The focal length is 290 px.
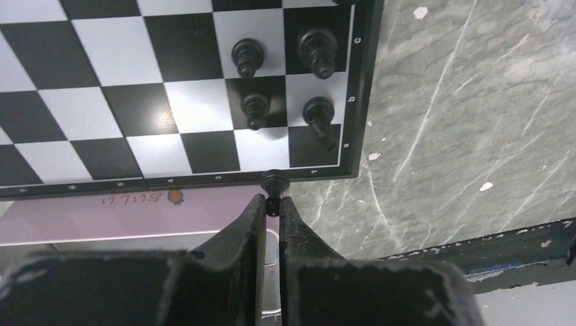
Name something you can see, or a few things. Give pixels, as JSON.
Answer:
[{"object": "small black pawn", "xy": [274, 183]}]

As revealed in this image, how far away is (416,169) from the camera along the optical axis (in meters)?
0.22

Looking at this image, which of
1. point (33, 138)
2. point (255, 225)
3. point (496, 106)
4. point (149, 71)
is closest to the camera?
point (255, 225)

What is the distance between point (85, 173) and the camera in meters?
0.19

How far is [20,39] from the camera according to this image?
0.438 feet

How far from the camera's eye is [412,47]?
0.16 meters

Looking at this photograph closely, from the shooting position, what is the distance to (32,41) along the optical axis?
0.13m

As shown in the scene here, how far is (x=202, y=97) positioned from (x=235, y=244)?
0.10m

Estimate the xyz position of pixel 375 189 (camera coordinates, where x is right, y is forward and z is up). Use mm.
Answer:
(70, 233, -19)

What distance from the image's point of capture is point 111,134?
0.17 metres

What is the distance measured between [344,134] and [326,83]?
3.5cm

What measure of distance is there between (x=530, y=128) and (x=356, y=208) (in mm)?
135

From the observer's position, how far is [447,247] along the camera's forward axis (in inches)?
11.36

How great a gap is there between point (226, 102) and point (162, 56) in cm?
3.8

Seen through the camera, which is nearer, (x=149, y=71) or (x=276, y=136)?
(x=149, y=71)

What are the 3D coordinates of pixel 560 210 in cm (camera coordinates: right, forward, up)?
(24.6, 26.2, -4.1)

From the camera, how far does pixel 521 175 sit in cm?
23.2

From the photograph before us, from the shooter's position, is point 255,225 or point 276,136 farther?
point 276,136
